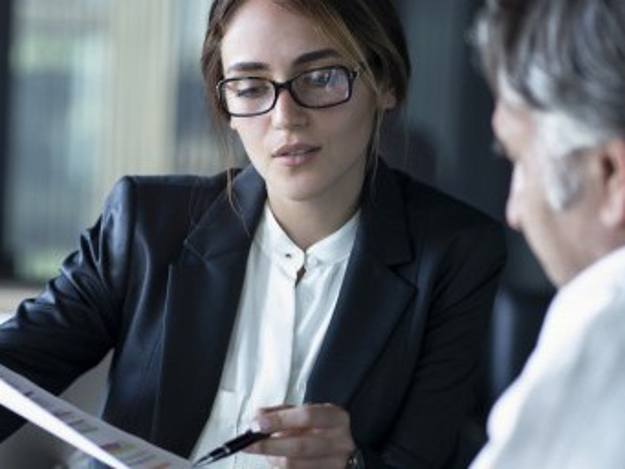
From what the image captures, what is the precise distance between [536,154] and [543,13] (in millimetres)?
95

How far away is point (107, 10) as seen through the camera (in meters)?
4.40

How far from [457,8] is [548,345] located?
3331 millimetres

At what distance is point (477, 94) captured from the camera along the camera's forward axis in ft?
13.7

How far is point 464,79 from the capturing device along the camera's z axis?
4.19 meters

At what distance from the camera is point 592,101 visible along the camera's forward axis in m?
1.01

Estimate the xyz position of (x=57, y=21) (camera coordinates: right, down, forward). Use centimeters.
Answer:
(-70, -59, 442)

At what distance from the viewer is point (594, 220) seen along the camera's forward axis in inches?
41.7

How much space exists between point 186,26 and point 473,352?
2.68 meters

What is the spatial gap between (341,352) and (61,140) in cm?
280

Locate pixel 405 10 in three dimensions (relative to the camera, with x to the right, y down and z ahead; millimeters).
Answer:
(246, -591, 4226)

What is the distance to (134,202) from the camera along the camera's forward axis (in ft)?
6.00

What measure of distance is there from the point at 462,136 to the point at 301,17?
2490mm

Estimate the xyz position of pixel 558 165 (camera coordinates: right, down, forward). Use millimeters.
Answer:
(161, -45, 1052)

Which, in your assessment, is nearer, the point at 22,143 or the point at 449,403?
the point at 449,403

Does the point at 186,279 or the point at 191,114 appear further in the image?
the point at 191,114

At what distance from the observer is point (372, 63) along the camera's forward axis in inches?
70.9

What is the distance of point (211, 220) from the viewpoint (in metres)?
1.85

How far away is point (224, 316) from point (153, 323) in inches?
3.2

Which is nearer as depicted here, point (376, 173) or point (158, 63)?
point (376, 173)

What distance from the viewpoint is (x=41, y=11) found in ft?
14.5
